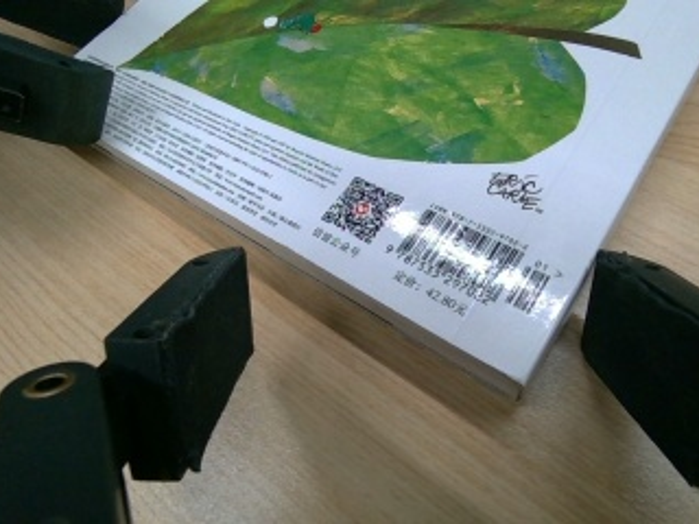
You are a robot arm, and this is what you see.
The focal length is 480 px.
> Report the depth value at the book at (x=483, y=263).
0.089m
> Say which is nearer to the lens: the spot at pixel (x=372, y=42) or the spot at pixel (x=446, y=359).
The spot at pixel (x=446, y=359)
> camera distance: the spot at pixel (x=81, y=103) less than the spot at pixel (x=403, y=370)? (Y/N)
N
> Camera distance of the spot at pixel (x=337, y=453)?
0.101m
